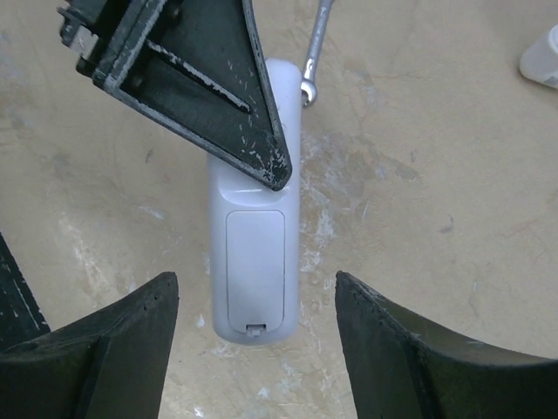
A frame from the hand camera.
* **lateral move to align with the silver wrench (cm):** right: 4.7
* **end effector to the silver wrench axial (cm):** 23.6
